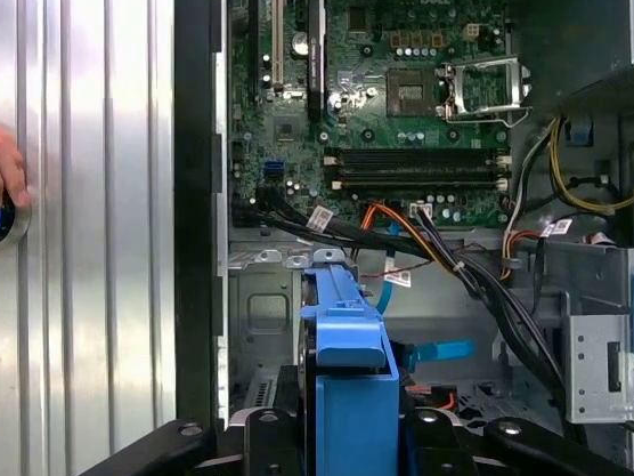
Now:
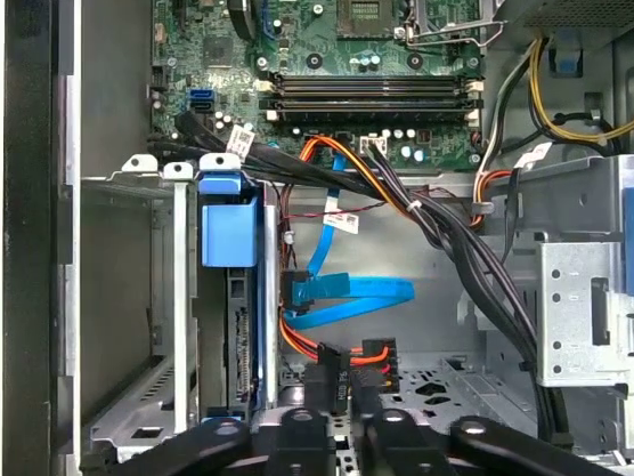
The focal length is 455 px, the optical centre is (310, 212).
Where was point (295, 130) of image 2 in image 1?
[354, 196]
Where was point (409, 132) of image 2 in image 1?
[449, 198]
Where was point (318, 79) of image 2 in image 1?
[372, 152]
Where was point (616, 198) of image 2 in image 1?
[626, 279]
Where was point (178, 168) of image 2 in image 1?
[296, 260]
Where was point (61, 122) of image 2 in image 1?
[213, 229]
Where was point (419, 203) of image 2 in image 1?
[462, 264]
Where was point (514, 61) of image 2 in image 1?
[537, 132]
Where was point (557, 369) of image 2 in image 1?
[581, 410]
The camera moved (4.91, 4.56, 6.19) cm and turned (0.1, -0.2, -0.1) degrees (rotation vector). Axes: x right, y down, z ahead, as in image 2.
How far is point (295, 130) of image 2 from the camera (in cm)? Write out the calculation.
Match in image 1: (354, 196)
Lens distortion: small
Corrected for the turn = (354, 196) rotated by (-0.1, 0.2, 0.1) degrees = (356, 197)
Parallax in y = 197 - 130 = 67 px
Pixels from centre = 197 - 212 = -15 px
Depth = (focal length * move down - pixels from centre * move ahead) / parallax = (455 * 4.56 - (-15) * 6.19) / 67 = (2074.8 - (-92.85)) / 67 = 2167.65 / 67 = 32.4 cm
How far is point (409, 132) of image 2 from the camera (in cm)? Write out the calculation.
Match in image 1: (449, 198)
Lens distortion: small
Corrected for the turn = (449, 198) rotated by (-0.1, 0.2, 0.1) degrees = (451, 199)
Parallax in y = 199 - 132 = 67 px
Pixels from centre = 199 - 212 = -13 px
Depth = (focal length * move down - pixels from centre * move ahead) / parallax = (455 * 4.56 - (-13) * 6.19) / 67 = (2074.8 - (-80.47)) / 67 = 2155.27 / 67 = 32.2 cm
